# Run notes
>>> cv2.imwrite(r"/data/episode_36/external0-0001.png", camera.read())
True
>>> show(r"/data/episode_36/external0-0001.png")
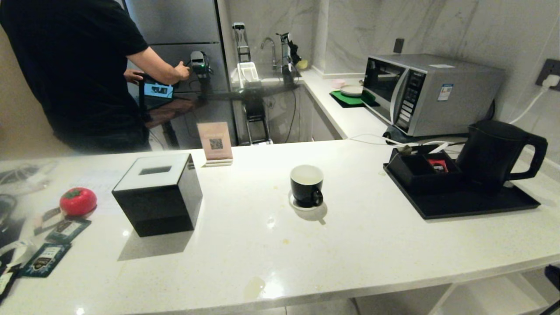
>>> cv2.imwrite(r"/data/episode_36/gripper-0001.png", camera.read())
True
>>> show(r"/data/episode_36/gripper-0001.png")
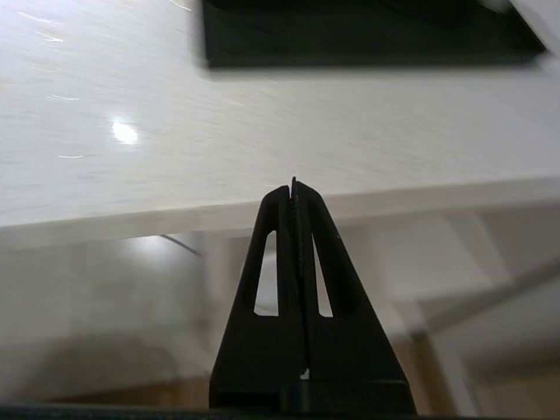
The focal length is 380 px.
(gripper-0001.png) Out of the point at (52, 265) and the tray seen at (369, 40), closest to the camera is the tray seen at (369, 40).
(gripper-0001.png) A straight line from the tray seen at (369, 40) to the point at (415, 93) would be 7.2 centimetres long.
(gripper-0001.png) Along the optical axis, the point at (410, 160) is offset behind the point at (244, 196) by 4.3 centimetres.
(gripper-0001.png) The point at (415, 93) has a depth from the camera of 36.3 centimetres.
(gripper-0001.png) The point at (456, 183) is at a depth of 31.9 centimetres.
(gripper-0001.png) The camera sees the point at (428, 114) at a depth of 35.1 centimetres.
